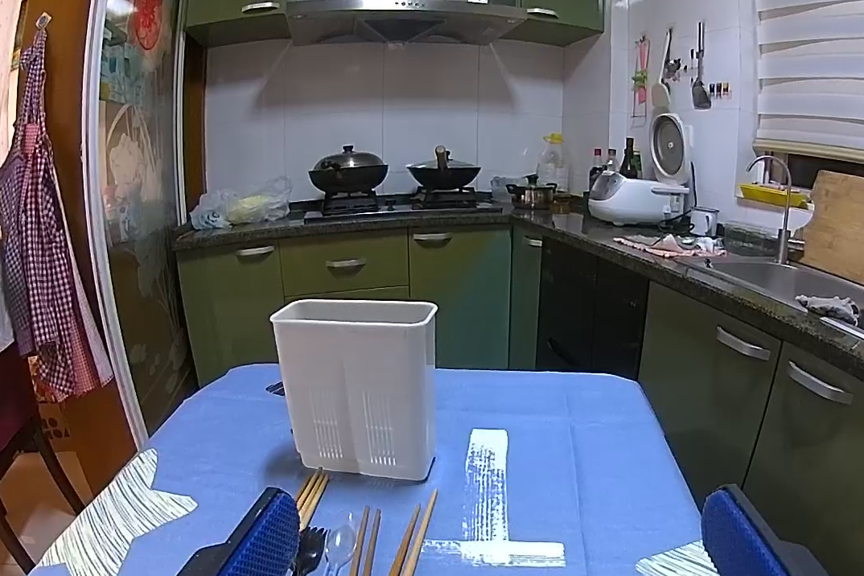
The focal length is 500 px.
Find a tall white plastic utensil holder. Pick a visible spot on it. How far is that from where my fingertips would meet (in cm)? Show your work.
Where the fingertips would meet: pixel (498, 495), depth ≈ 12.9 cm
Tall white plastic utensil holder: pixel (357, 363), depth ≈ 40.9 cm
Forward = object depth - fingertip depth = 40.9 - 12.9 = 28.0 cm
Right of the fingertips ≈ -11.6 cm
Down from the fingertips ≈ -3.3 cm
Straight-line distance = sqrt(forward^2 + right^2 + down^2) = sqrt(28.0^2 + (-11.6)^2 + (-3.3)^2) = 30.5 cm
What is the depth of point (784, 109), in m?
1.229
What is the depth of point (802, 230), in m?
1.149
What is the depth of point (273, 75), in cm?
180.4
